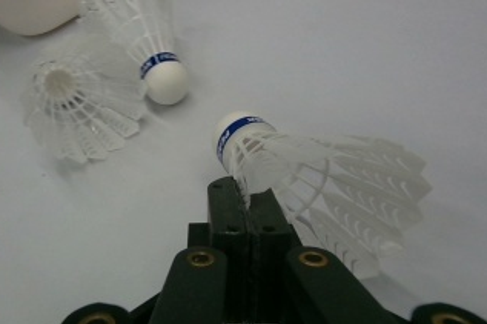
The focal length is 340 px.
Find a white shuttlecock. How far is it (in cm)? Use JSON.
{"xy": [346, 181], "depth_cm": 11.3}
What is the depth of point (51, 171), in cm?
18.6
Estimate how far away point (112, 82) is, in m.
0.197
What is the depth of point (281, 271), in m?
0.077
